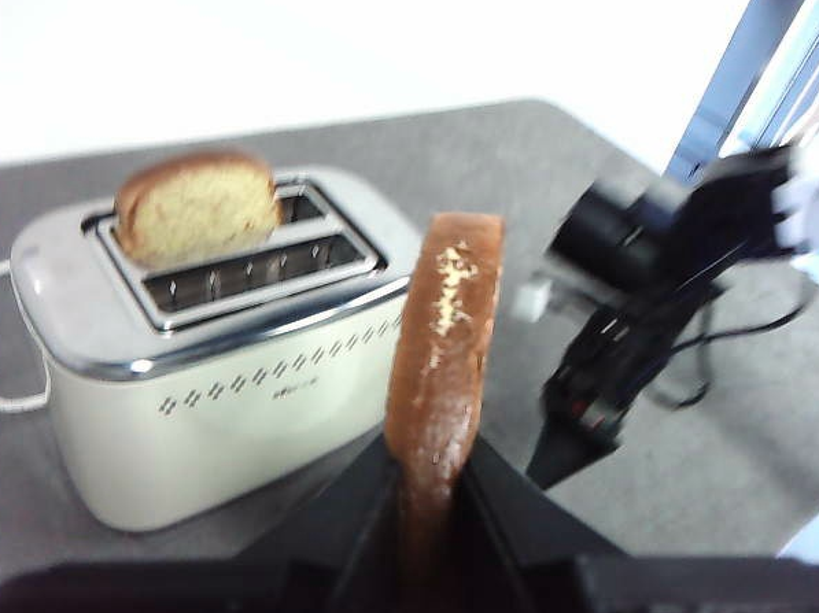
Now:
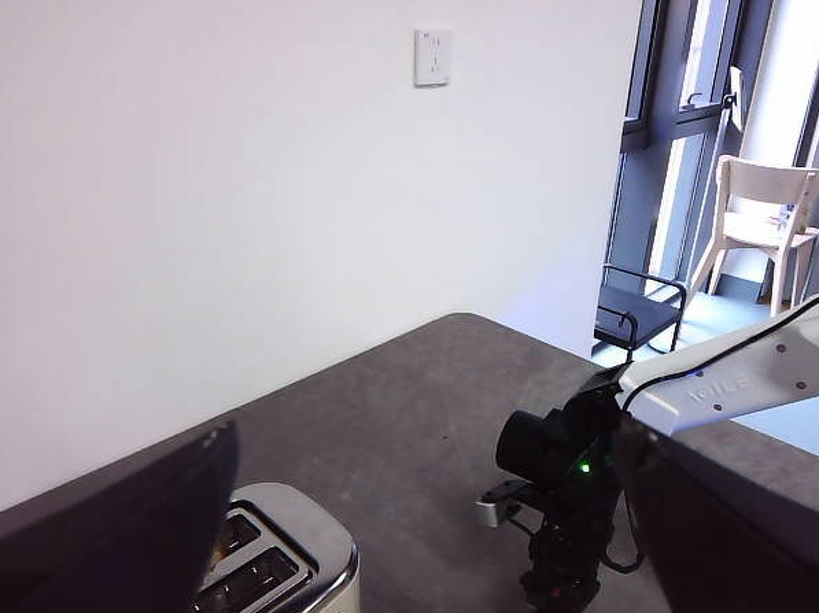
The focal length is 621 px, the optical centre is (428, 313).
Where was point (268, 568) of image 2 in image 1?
[328, 254]
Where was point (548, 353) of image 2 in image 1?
[628, 163]
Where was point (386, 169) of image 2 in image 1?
out of view
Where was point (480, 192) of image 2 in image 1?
out of view
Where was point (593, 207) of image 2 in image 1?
[719, 21]
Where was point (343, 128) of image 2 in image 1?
out of view
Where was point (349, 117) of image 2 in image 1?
out of view
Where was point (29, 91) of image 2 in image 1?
out of view
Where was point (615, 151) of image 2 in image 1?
out of view
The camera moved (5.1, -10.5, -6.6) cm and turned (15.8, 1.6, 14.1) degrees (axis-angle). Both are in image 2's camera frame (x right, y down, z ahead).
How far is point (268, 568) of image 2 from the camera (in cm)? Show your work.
Match in image 1: (328, 254)
Lens distortion: small
With the camera's turn undone = (328, 254) rotated by (-15.8, -1.6, -14.1) degrees = (318, 454)
Shift in y = 454 − 568 = -114 px
Pixels from centre = 454 − 313 = 141 px
Depth = (focal length × move down − pixels from centre × move ahead) ÷ shift = (621 × (-10.5) − 141 × (-6.6)) ÷ (-114) = (-6520.5 − (-930.6)) ÷ (-114) = -5589.9 ÷ (-114) = 49.0 cm
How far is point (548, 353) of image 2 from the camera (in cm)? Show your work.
Match in image 1: (628, 163)
Lens distortion: small
With the camera's turn undone = (628, 163) rotated by (-15.8, -1.6, -14.1) degrees = (582, 296)
Shift in y = 296 − 353 = -57 px
Pixels from centre = 296 − 313 = -17 px
Depth = (focal length × move down − pixels from centre × move ahead) ÷ shift = (621 × (-10.5) − (-17) × (-6.6)) ÷ (-57) = (-6520.5 − 112.2) ÷ (-57) = -6632.7 ÷ (-57) = 116.4 cm
